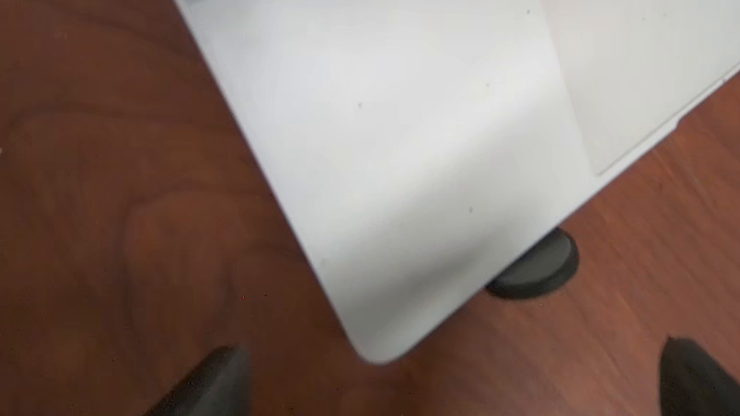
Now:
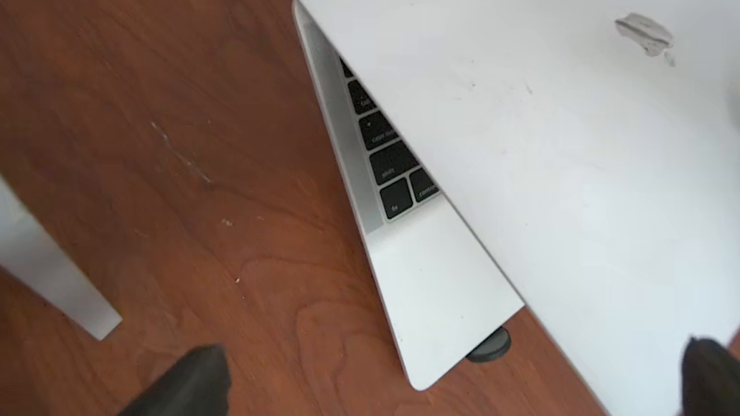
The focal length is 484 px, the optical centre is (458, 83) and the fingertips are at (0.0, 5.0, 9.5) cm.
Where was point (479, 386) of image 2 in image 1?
[516, 344]
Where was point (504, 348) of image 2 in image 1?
[566, 270]
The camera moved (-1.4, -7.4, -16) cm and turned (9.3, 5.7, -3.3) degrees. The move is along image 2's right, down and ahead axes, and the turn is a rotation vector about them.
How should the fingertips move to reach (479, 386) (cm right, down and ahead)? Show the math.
Same point in image 1: (516, 344)
Lens distortion: small, but non-square pixels can throw off triangulation
Depth ≈ 29.2 cm
Right of the camera ≈ 1.2 cm
Down from the camera ≈ 17.1 cm
From the fingertips = (right, down, depth) - fingertips = (1.2, 17.1, 29.2) - (0.0, 5.0, 9.5) = (1.2, 12.1, 19.7) cm
Between the fingers? no
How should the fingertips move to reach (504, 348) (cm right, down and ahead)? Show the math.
Same point in image 1: (566, 270)
Lens distortion: small, but non-square pixels can throw off triangulation
Depth ≈ 29.4 cm
Right of the camera ≈ 2.8 cm
Down from the camera ≈ 15.1 cm
From the fingertips = (right, down, depth) - fingertips = (2.8, 15.1, 29.4) - (0.0, 5.0, 9.5) = (2.8, 10.1, 19.9) cm
Between the fingers? no
